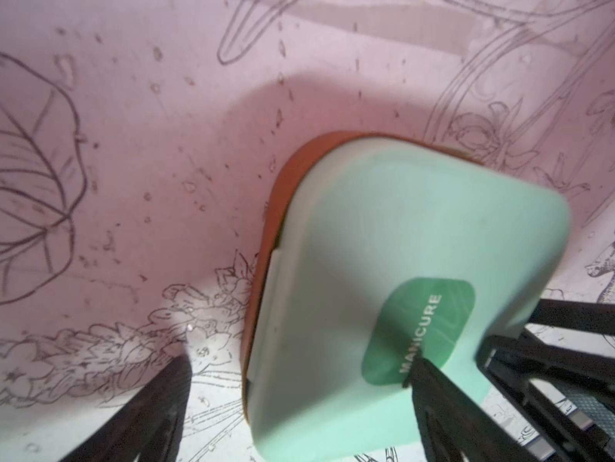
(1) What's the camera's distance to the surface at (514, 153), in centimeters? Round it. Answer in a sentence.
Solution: From the viewpoint of this photo, the surface at (514, 153) is 11 cm away.
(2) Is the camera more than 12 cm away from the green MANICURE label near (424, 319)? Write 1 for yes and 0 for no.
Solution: 0
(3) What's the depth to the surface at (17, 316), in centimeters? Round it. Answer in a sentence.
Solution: In camera coordinates, the surface at (17, 316) has a depth of 7 cm.
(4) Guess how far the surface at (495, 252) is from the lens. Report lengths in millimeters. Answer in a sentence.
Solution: The distance between the lens and the surface at (495, 252) is 87 mm.
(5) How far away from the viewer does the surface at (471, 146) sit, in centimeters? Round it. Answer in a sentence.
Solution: From where the picture was taken, the surface at (471, 146) is about 10 cm away.
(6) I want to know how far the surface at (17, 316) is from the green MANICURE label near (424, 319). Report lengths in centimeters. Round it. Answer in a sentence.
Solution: From the surface at (17, 316) to the green MANICURE label near (424, 319) it is 12 cm.
